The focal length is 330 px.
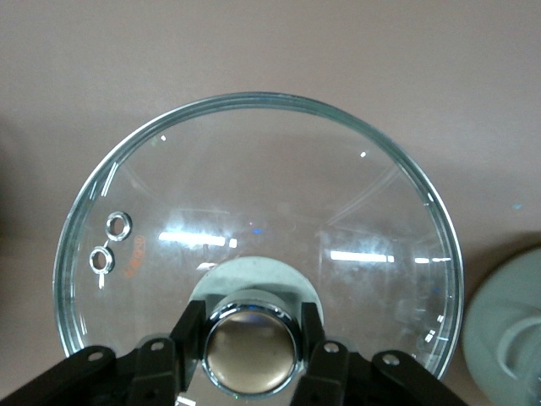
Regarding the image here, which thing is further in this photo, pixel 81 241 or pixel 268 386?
pixel 81 241

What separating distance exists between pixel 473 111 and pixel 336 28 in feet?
0.639

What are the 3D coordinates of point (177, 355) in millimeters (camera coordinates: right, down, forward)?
(-35, 54, 118)

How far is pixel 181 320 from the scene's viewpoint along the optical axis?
0.138m

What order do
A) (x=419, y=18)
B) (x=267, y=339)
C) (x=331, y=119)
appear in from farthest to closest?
(x=419, y=18)
(x=331, y=119)
(x=267, y=339)

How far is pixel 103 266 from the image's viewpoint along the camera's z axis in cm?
20.3

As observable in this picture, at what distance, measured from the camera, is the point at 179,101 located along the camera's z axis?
0.395 m

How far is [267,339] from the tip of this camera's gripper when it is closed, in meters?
0.031

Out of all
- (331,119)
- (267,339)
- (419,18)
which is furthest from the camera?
(419,18)

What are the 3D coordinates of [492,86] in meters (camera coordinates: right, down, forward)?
(0.265, -0.145, 0.392)

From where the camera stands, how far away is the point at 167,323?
0.733 feet

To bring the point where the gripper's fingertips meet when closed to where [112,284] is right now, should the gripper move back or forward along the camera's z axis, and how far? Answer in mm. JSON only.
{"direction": "forward", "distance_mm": 42}

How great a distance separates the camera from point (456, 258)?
0.631 feet

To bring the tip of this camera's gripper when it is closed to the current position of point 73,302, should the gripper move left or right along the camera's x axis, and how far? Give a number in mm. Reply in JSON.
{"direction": "left", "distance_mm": 110}

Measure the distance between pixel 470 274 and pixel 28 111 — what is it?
60.5 centimetres

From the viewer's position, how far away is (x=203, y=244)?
216 mm

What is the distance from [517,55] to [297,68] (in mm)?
261

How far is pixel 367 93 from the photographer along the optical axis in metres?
0.394

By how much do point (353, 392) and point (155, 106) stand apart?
38.3 cm

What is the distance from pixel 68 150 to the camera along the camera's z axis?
40.7 cm

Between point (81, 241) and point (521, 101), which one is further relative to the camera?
point (521, 101)

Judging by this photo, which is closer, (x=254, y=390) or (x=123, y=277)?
(x=254, y=390)

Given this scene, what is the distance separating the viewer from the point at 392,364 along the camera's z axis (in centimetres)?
10.5

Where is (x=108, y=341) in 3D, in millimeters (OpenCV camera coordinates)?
(-108, 88, 212)

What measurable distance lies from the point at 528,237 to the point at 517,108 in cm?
16.8

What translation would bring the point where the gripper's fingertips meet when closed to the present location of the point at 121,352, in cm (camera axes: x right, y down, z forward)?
(-9.1, 3.5, 5.3)

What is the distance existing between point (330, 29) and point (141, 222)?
0.315 metres
